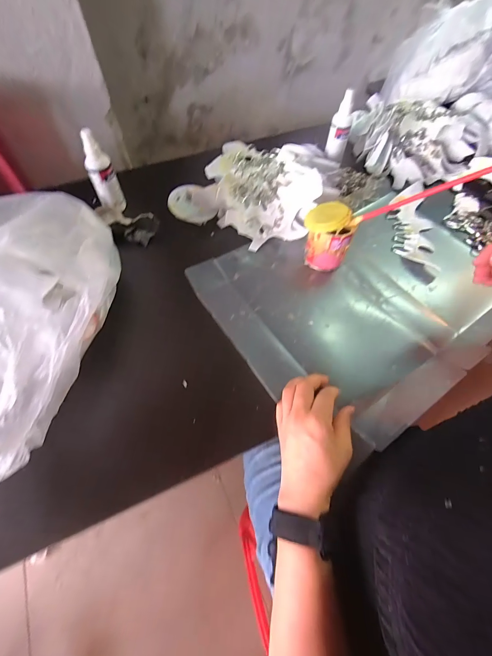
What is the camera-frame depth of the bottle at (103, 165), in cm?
49.7
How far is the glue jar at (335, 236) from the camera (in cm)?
46.6
